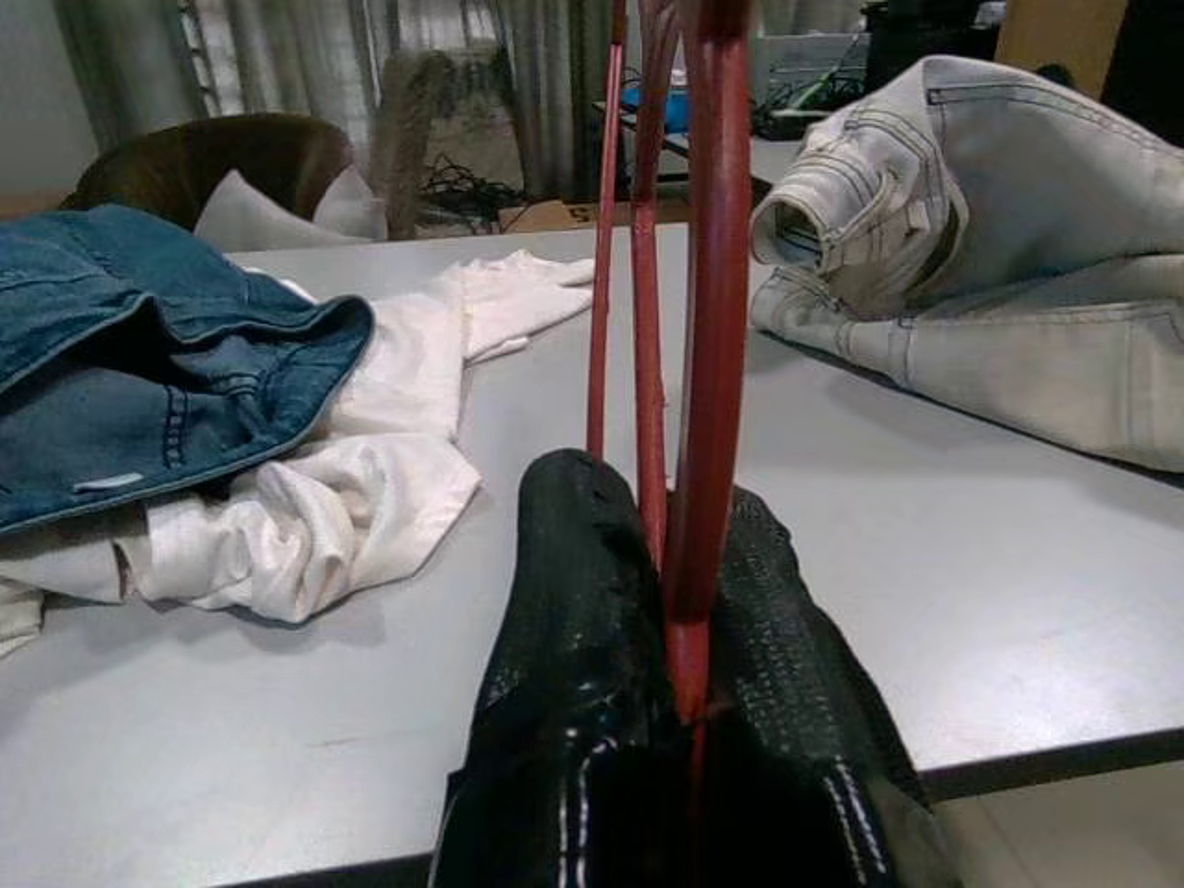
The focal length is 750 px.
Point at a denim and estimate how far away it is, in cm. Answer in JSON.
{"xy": [161, 369], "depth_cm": 36.0}
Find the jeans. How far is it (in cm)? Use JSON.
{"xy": [972, 232], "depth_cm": 44.7}
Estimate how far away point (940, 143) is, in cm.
40.5
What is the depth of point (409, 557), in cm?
30.3
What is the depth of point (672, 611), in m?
0.06
